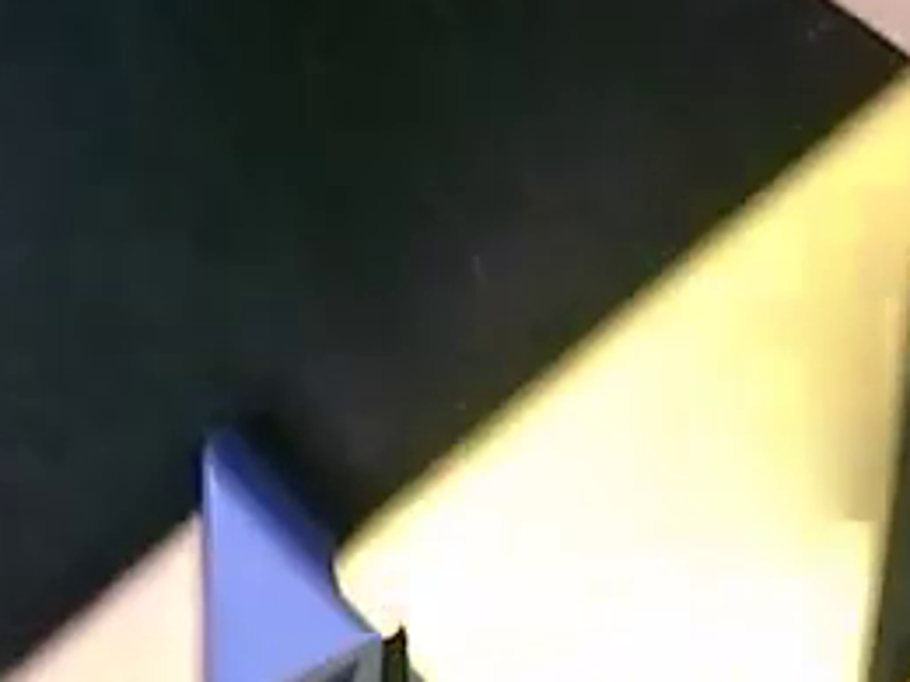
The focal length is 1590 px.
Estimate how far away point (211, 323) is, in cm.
14.8
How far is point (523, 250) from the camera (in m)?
0.141
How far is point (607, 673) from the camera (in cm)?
15.4
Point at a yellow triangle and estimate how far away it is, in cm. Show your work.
Location: (635, 571)
Edges: (394, 505), (876, 570)
Span in the image = √((876 − 394)² + (570 − 505)²) = 486 px
Actual span ≈ 4.5 cm
Depth = focal length × actual span ÷ span in the image = 1590 × 4.5 ÷ 486 = 14.7 cm
